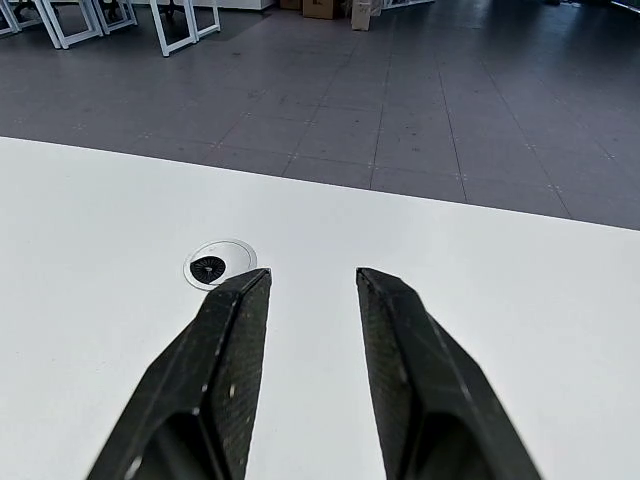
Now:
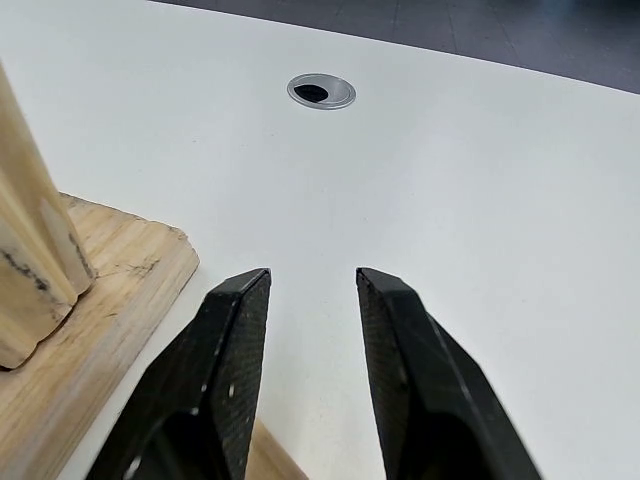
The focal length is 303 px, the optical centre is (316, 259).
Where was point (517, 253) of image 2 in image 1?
out of view
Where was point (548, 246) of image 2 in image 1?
out of view
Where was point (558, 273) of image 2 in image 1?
out of view
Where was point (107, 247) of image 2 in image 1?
out of view
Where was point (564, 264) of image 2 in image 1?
out of view
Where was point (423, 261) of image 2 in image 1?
out of view
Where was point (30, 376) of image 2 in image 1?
out of view
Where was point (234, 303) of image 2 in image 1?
on the gripper
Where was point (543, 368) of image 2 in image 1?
out of view
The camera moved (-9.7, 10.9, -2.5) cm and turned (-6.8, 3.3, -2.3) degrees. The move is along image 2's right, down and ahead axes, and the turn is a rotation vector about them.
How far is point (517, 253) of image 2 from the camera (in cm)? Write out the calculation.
In image 1: out of view, so can't triangulate
Depth by eye ~ 18.7 cm
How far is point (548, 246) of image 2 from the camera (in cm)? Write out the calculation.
In image 1: out of view, so can't triangulate
Depth by eye ~ 19.2 cm
